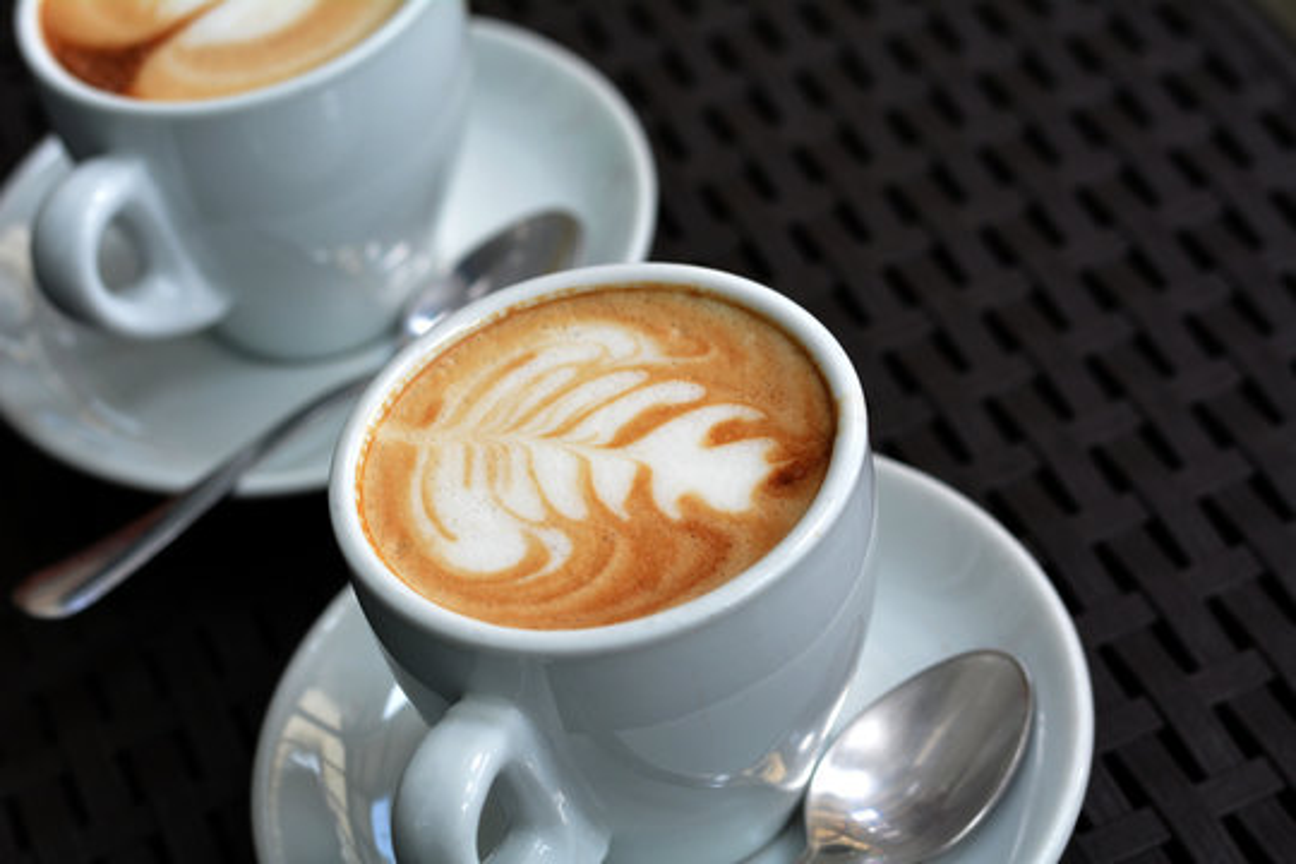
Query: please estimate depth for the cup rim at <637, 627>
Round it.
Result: Approx. 36 centimeters
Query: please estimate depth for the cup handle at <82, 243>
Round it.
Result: Approx. 46 centimeters
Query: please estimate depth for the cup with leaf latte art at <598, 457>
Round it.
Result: Approx. 39 centimeters
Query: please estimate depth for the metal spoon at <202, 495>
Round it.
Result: Approx. 47 centimeters
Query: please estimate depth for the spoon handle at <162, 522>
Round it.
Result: Approx. 47 centimeters
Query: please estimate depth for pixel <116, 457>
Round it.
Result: Approx. 49 centimeters
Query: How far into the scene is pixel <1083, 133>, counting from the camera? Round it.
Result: Approx. 53 centimeters
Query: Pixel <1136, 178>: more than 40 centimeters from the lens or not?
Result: Yes
